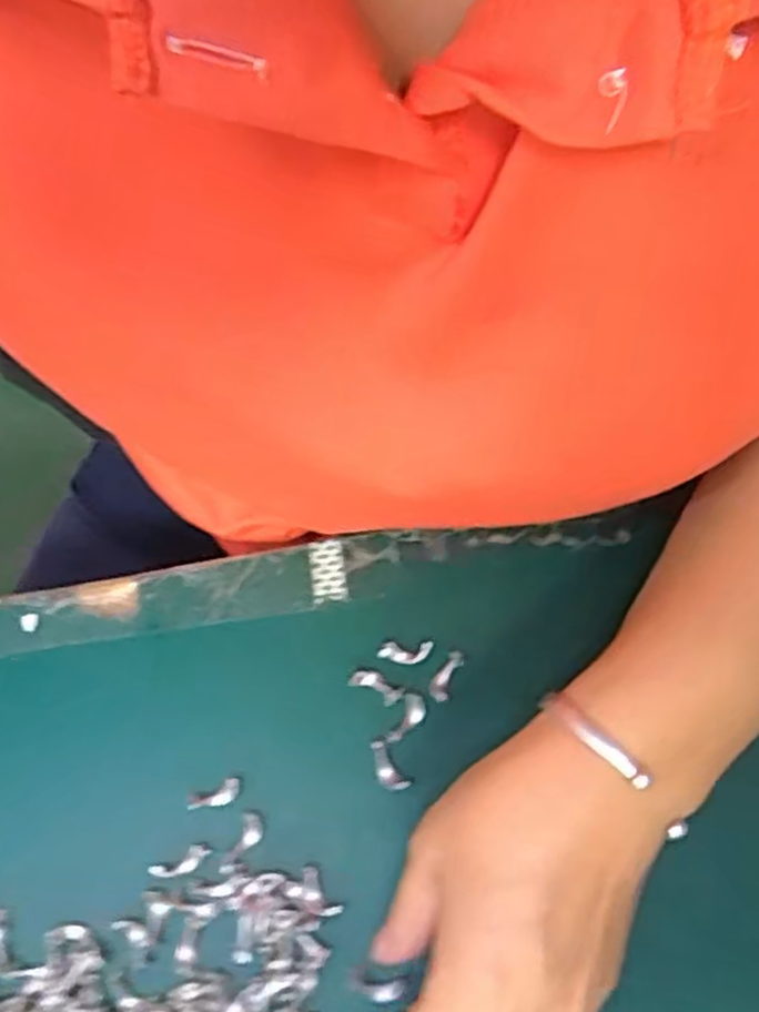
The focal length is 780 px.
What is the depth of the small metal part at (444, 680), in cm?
31.5
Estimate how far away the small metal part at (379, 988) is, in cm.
27.9
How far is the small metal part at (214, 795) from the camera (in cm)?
30.2
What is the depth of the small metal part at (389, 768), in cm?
30.4
